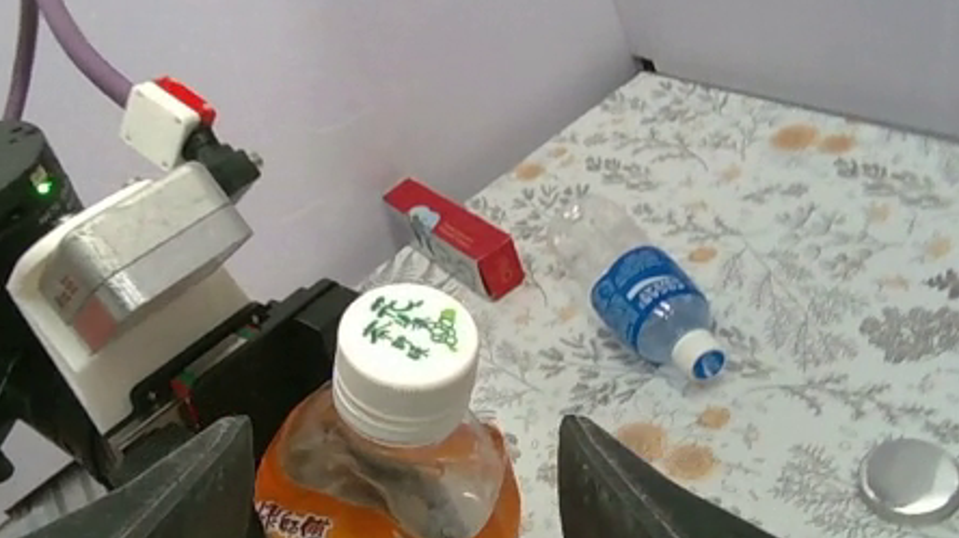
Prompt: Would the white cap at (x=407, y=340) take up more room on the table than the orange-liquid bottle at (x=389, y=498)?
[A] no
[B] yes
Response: [A]

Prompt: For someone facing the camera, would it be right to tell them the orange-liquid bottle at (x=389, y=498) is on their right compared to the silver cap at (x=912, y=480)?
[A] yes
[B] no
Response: [A]

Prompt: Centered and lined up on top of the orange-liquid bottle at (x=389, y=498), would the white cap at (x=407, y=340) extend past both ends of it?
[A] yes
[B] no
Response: [B]

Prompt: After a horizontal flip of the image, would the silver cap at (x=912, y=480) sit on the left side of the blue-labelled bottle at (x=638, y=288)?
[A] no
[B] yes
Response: [B]

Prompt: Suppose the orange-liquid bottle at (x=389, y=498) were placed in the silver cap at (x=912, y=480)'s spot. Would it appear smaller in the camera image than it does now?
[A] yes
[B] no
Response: [A]

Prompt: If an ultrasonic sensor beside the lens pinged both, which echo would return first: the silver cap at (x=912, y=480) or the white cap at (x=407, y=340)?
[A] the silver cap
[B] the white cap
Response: [B]

